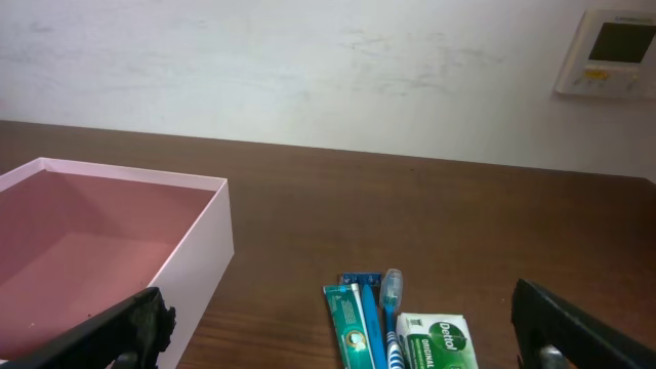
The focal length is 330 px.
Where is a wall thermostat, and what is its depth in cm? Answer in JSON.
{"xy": [609, 68], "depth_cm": 53.5}
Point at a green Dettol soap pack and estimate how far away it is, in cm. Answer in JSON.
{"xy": [434, 333], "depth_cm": 25.1}
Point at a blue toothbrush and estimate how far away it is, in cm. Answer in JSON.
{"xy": [393, 282], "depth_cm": 30.6}
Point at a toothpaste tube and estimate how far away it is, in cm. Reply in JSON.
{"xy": [342, 295], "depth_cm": 30.6}
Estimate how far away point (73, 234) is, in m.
0.367
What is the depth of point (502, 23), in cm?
51.9
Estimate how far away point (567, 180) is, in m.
0.588
